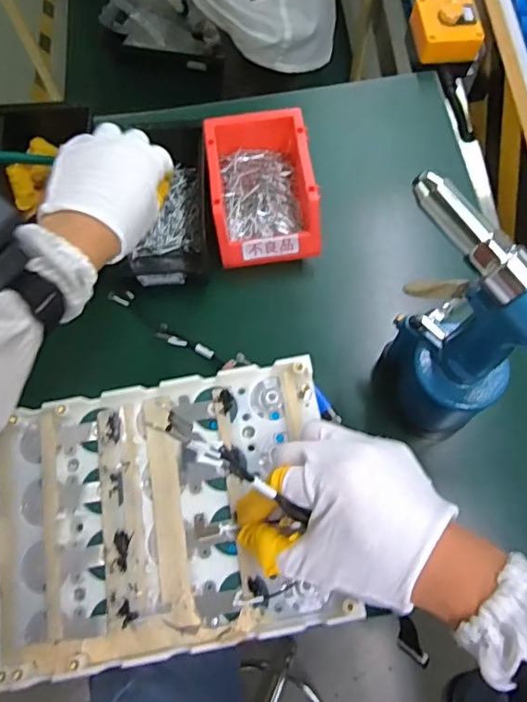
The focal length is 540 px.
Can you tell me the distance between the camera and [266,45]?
0.88 meters

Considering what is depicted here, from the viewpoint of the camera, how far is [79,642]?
1.146 feet

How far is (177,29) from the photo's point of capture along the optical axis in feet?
5.05

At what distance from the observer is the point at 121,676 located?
1.752ft

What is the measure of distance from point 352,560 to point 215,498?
0.11 m

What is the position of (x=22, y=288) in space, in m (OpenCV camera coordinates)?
(-0.158, -0.041, 0.354)

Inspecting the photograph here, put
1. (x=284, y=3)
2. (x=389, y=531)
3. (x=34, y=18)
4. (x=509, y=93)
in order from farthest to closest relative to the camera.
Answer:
(x=34, y=18) → (x=284, y=3) → (x=509, y=93) → (x=389, y=531)

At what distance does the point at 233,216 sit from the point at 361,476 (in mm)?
379

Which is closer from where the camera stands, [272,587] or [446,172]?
[272,587]

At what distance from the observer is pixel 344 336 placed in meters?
0.82

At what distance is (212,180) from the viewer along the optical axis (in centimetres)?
55.7

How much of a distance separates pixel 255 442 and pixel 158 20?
1.51 metres

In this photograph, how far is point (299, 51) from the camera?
91.8cm

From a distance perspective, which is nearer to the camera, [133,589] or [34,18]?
[133,589]

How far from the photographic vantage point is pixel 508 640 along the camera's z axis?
0.27 metres

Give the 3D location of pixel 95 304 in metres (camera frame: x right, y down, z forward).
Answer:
(-0.188, -0.052, 0.603)

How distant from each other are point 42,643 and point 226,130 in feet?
1.68

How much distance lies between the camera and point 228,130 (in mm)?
599

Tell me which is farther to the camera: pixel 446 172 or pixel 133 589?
pixel 446 172

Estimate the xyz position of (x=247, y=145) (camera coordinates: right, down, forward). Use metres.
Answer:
(-0.018, -0.238, 0.615)

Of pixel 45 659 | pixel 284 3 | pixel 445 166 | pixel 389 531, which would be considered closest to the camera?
pixel 389 531

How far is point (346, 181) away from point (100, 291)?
386 millimetres

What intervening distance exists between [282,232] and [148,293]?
162mm
